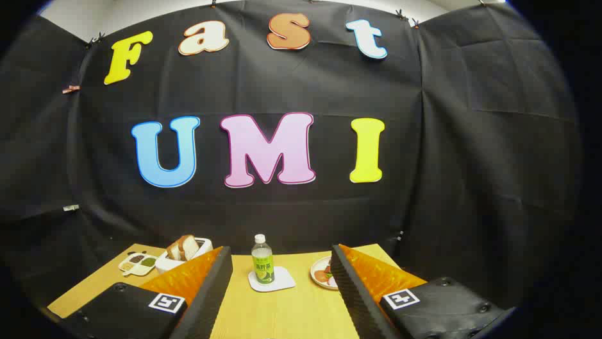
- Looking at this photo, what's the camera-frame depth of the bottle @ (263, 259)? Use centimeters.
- 54.1 cm.
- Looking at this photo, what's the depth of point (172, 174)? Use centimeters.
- 74.0 cm.
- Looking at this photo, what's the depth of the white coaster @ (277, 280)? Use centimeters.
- 58.5 cm.
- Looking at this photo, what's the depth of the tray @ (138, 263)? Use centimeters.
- 57.0 cm.
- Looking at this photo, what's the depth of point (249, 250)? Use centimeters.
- 83.6 cm.
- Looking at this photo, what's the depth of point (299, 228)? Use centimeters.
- 85.0 cm.
